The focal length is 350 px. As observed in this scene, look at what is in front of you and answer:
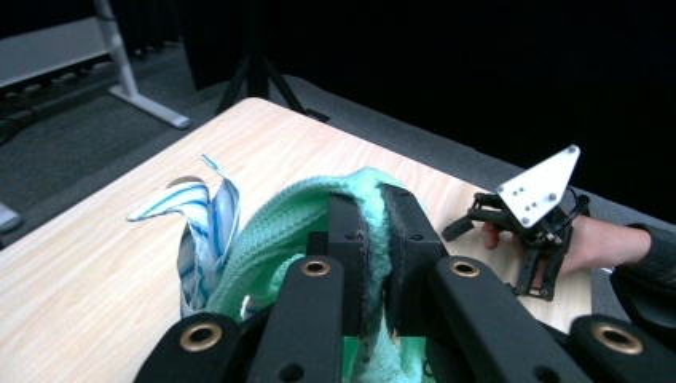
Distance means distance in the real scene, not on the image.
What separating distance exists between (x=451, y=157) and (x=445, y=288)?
5.503 ft

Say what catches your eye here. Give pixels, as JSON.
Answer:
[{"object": "blue-and-white striped cloth", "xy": [198, 216]}]

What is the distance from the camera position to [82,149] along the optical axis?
4.860 ft

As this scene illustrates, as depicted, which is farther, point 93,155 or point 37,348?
point 93,155

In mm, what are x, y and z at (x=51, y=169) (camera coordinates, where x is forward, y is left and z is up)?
(1379, 1152, 88)

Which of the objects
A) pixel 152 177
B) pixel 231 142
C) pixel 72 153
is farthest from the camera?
pixel 72 153

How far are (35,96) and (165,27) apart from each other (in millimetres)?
845

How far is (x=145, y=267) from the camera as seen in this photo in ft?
1.23

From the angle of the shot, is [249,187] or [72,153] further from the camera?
[72,153]

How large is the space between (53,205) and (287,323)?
158.7 cm

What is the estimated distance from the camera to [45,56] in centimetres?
140.2

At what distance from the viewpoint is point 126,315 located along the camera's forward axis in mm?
337

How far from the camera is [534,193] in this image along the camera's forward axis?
33.8 cm

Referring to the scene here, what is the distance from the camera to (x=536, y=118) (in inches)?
53.18

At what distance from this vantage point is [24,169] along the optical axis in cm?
136.2

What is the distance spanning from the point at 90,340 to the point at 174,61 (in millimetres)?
2189

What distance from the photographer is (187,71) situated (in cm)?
206.3

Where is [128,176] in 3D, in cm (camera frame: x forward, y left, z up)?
(46.8, 28.5, 2.1)
